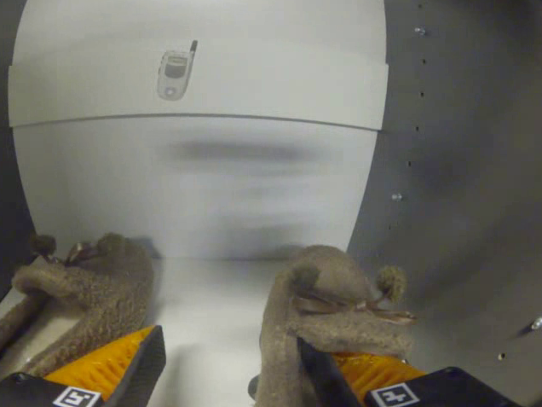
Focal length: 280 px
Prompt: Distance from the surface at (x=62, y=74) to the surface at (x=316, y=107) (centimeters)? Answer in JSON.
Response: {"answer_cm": 21.6}

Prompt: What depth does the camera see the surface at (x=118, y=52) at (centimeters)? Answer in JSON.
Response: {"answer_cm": 16.5}

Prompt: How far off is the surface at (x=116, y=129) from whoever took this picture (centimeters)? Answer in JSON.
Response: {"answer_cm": 19.3}

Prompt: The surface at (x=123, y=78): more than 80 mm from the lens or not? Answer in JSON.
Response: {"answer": true}

